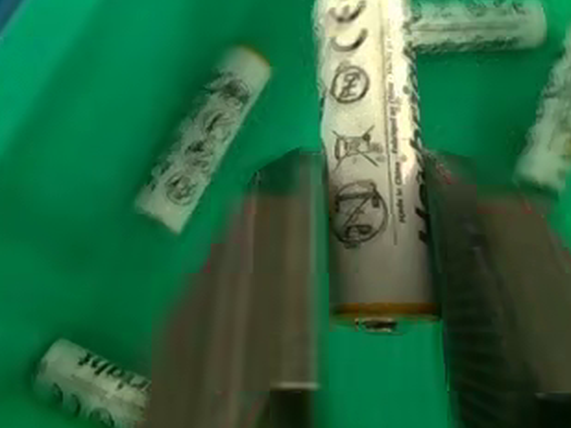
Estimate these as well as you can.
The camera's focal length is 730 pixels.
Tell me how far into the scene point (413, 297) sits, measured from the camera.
8.9 centimetres.

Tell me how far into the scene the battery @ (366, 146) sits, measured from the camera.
9.6 centimetres.

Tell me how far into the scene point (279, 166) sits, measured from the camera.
8.7 centimetres.

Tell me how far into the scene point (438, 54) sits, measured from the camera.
19.4 centimetres.

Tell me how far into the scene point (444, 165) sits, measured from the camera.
8.9 centimetres.

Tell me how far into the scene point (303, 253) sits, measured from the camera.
7.1 centimetres.

